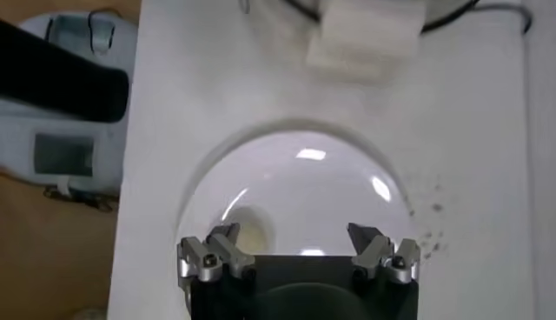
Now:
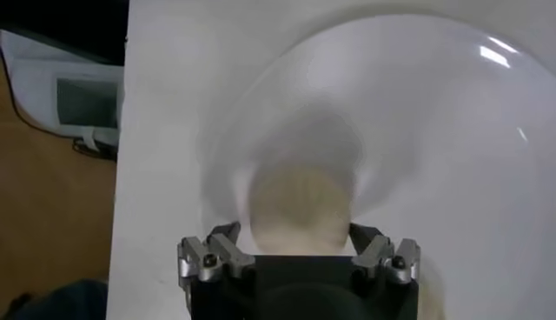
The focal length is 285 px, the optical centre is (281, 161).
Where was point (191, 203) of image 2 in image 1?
[168, 247]
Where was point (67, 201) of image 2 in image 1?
[29, 245]
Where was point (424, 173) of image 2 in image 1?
[316, 222]
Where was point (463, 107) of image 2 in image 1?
[336, 182]
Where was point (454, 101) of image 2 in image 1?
[331, 178]
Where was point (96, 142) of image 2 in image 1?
[70, 189]
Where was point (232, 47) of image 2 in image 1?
[196, 145]
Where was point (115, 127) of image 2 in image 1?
[89, 175]
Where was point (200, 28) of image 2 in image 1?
[175, 133]
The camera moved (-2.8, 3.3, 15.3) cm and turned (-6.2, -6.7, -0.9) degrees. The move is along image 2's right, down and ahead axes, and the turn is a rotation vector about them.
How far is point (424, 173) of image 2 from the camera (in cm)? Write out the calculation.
Match in image 1: (316, 222)
Lens distortion: small
With the camera's turn undone = (316, 222) rotated by (6.2, 6.7, 0.9) degrees = (349, 192)
Disparity in x = 349 - 424 = -75 px
Pixels from centre = 349 - 281 = 68 px
Depth = (focal length * move right - pixels from centre * move ahead) / disparity = (285 * (-2.8) - 68 * 15.3) / (-75) = (-798 - 1040.4) / (-75) = -1838.4 / (-75) = 24.5 cm
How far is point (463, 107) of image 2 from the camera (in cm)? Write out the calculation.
Match in image 1: (336, 182)
Lens distortion: small
With the camera's turn undone = (336, 182) rotated by (6.2, 6.7, 0.9) degrees = (371, 152)
Disparity in x = 371 - 463 = -92 px
Pixels from centre = 371 - 281 = 90 px
Depth = (focal length * move right - pixels from centre * move ahead) / disparity = (285 * (-2.8) - 90 * 15.3) / (-92) = (-798 - 1377) / (-92) = -2175 / (-92) = 23.6 cm
